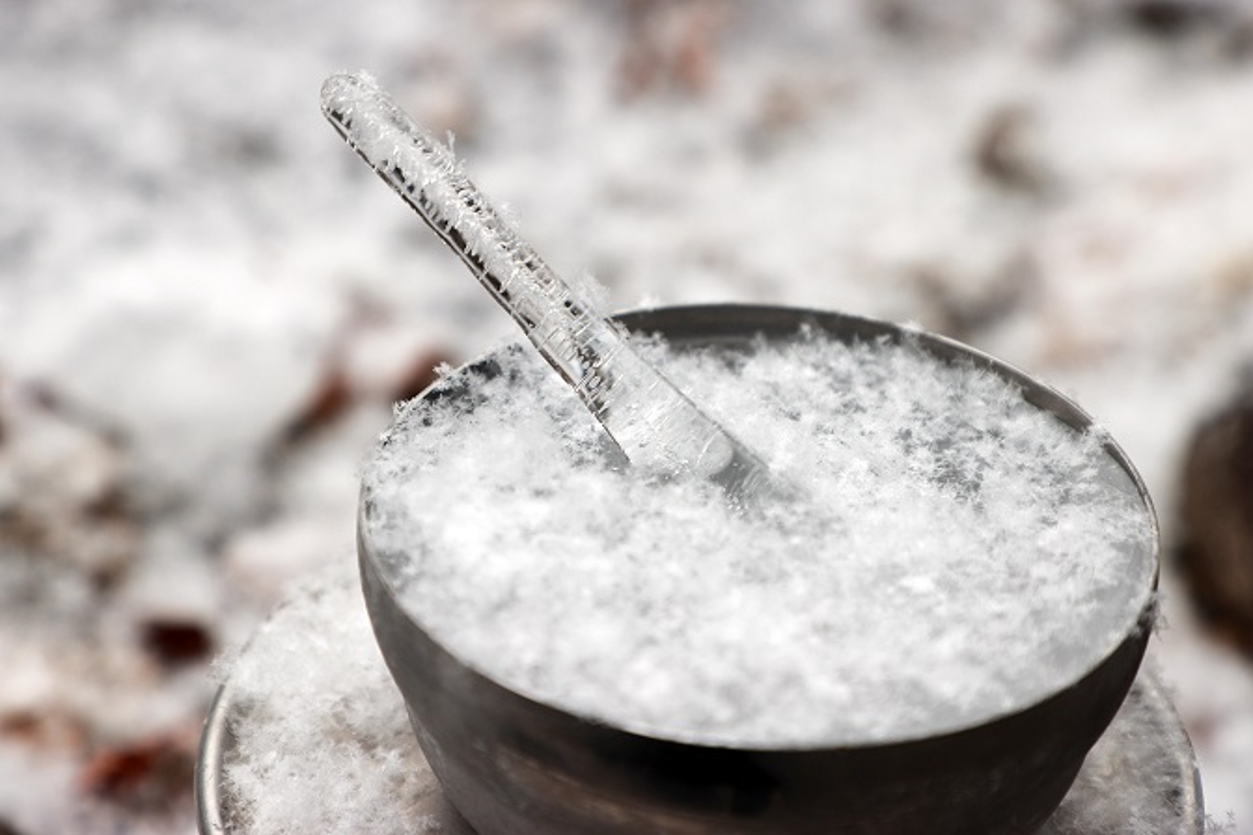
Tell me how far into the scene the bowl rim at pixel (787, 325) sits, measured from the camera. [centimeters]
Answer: 26.3 centimeters
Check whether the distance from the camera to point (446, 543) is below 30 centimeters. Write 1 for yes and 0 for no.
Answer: 1
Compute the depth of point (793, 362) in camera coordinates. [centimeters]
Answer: 25.9 centimeters
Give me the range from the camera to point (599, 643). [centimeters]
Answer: 21.2 centimeters
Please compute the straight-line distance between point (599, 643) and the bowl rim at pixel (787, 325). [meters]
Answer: 0.067 meters
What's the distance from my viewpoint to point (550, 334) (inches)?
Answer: 9.4 inches
